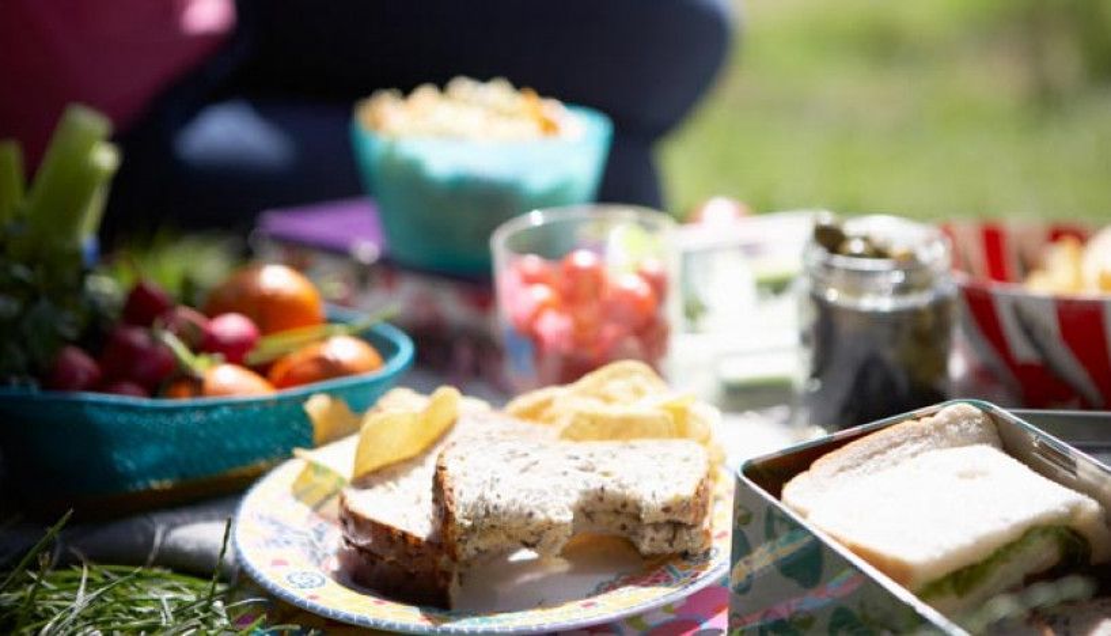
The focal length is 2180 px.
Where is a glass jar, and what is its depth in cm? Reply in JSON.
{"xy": [875, 324], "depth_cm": 99.8}
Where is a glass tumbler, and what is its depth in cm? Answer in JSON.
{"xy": [583, 290], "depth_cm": 105.8}
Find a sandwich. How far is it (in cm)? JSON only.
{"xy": [516, 502], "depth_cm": 85.0}
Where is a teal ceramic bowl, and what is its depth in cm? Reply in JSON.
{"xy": [473, 188], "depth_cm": 120.3}
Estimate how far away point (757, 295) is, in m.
1.172
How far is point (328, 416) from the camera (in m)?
0.982
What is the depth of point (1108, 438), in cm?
84.1
